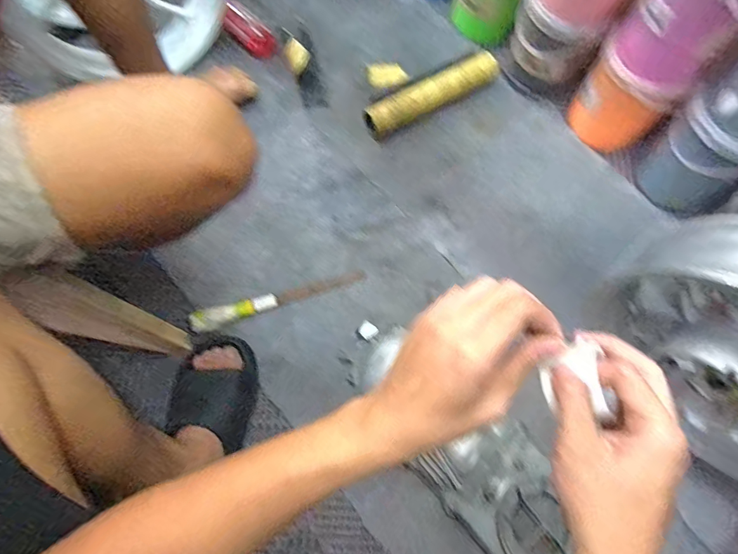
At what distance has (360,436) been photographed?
29.6 centimetres

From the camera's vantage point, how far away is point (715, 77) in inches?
26.90

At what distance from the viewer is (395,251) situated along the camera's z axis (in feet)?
2.57

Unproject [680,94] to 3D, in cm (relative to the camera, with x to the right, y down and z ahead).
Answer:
(49.4, -28.9, 72.8)

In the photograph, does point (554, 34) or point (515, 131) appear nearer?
point (554, 34)

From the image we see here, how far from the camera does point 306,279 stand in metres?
0.77

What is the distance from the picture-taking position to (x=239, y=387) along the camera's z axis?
0.66m

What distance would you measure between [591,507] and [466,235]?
0.58 meters

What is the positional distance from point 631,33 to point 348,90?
485 mm

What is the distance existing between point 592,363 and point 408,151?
624mm

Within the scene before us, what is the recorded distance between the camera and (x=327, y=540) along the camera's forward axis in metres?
0.64

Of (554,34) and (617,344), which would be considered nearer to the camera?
(617,344)

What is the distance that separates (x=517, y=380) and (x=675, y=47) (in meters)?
0.66

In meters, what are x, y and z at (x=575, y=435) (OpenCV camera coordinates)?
(0.128, 0.099, 0.274)

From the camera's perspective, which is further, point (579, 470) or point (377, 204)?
point (377, 204)

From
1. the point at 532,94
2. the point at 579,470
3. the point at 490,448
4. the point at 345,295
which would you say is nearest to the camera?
the point at 579,470

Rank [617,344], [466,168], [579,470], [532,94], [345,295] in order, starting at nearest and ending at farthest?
1. [579,470]
2. [617,344]
3. [345,295]
4. [466,168]
5. [532,94]

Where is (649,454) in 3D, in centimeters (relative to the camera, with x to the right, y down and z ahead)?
(16.7, 10.6, 26.3)

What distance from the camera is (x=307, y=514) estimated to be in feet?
2.13

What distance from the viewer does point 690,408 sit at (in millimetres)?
587

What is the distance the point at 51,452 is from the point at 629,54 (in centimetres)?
92.1

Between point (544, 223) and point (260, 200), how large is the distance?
1.679 ft

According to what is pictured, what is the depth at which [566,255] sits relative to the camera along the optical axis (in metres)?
0.77
